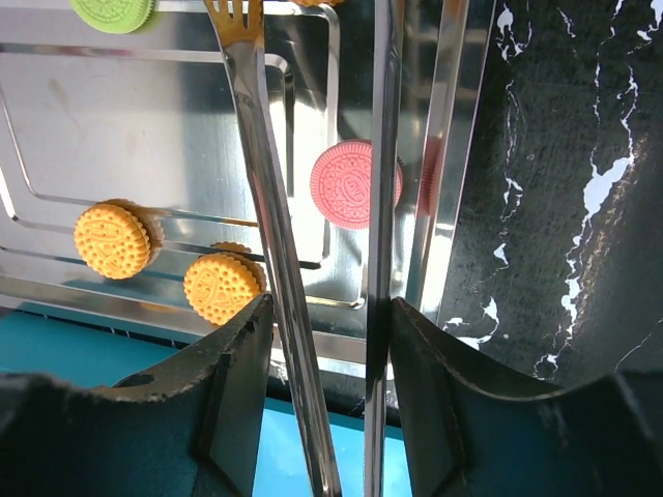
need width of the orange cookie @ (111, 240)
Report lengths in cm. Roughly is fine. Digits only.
5

